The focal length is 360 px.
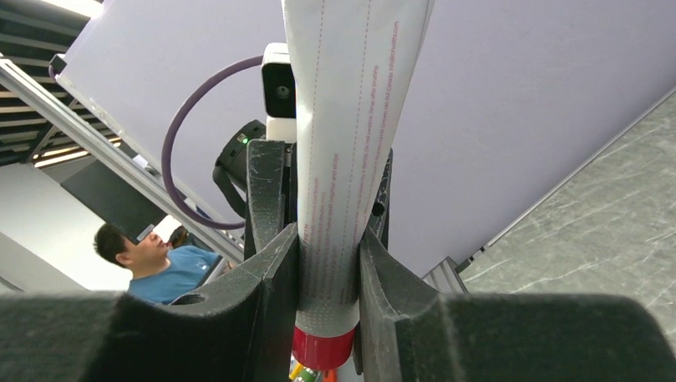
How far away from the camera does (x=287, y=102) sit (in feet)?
0.731

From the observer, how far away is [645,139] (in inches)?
23.72

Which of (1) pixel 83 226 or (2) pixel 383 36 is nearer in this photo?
(2) pixel 383 36

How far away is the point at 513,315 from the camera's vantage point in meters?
0.032

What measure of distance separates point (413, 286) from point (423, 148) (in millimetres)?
673

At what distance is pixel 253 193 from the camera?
197mm

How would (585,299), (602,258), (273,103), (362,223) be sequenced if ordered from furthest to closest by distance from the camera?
(602,258) → (273,103) → (362,223) → (585,299)

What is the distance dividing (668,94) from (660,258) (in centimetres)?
37.6

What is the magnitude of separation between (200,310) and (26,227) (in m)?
3.902

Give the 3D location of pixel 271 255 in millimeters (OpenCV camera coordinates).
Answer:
(-20, 19, 107)

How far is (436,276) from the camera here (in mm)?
788

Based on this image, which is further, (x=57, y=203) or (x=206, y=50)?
(x=57, y=203)

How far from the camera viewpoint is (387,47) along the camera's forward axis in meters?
0.088

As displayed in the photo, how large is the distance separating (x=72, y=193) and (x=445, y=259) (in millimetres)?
855

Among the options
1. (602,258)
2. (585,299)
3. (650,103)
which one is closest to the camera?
(585,299)

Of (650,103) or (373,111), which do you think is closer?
(373,111)

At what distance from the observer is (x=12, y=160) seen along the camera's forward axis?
133.86 inches

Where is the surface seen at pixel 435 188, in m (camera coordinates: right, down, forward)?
(0.204, -0.006, 0.754)

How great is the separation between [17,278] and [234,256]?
3.267 m

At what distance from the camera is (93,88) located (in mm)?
738

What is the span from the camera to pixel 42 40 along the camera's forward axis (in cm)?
241.7

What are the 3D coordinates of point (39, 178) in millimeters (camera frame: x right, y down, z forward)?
(-2826, -116, 3439)

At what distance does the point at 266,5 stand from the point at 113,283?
3.301 meters
